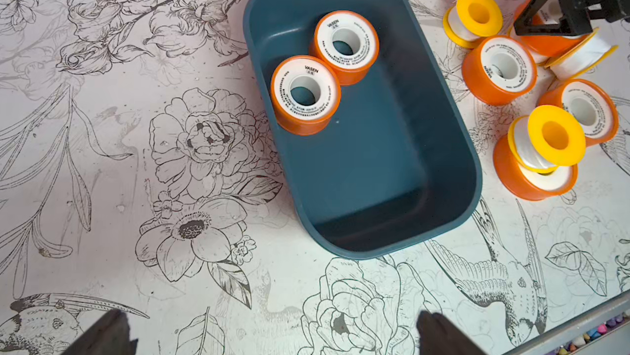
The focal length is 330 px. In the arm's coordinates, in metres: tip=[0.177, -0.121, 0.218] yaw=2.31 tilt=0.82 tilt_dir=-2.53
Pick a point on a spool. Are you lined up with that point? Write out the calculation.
Spool: at (300, 74)
Spot straight below the gripper: (245, 288)
Error right in the image ≈ 0.048 m
Error up in the image ≈ 0.186 m
Image right, in the arm's axes = (cos(yaw), sin(yaw)) = (cos(2.31), sin(2.31)) = (-0.674, 0.739)
Image up, in the arm's axes = (-sin(yaw), cos(yaw)) = (-0.739, -0.674)
Move = error right · image right + error up · image up = 0.048 · (-0.674, 0.739) + 0.186 · (-0.739, -0.674) = (-0.170, -0.090) m
Goal = tip + move = (0.177, -0.121) + (-0.170, -0.090) = (0.007, -0.211) m
Distance to move = √((-0.170)² + (-0.090)²) = 0.192 m
Lined up (within 0.02 m)? 0.192 ≥ 0.02, so no
